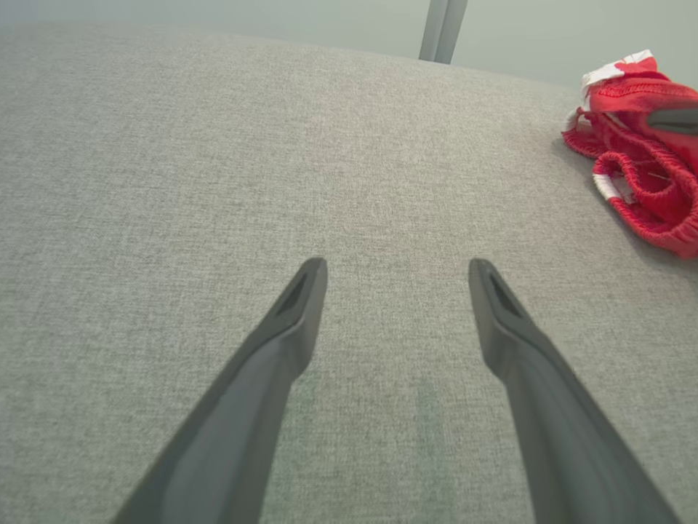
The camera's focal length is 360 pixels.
For this image, determine the depth of the point at (261, 391). About 7.3 cm
Which has more distance from the camera: the point at (374, 70) or the point at (168, 474)? The point at (374, 70)
In this picture, how far from the camera is the point at (494, 31)? About 63.2 cm
What's the depth of the point at (446, 30) in this frame? About 63.2 cm
Tell me how far into the scene the point at (351, 272) sits, measured from the camera. About 16.1 cm
Tell me the distance from the viewpoint to the point at (288, 311). About 9.0 cm
